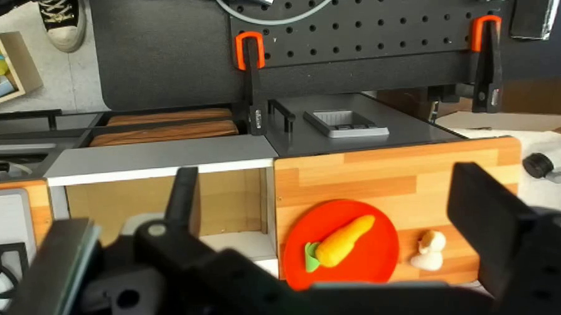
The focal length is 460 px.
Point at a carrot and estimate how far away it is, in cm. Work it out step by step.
Position in the image: (346, 241)
Edges: (319, 264), (368, 214)
Size in pixels = sqrt((368 - 319)**2 + (264 - 214)**2) = 70 px
Real size ~ 11.1 cm
Distance = focal length * real size / size in pixels = 460 * 11.1 / 70 = 72.9 cm
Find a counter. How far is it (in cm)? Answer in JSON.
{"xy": [411, 174], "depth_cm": 73.9}
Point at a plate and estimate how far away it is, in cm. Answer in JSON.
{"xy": [380, 262], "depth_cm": 75.4}
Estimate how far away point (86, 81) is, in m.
1.197
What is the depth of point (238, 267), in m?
0.093
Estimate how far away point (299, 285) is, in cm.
74.5
